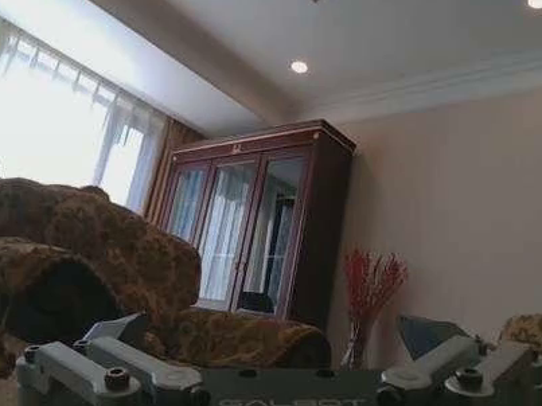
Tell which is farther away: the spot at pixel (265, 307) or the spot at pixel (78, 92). The spot at pixel (78, 92) sits farther back.
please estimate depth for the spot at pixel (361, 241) Maybe 342 centimeters.
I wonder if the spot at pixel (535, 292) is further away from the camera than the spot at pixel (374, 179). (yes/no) No
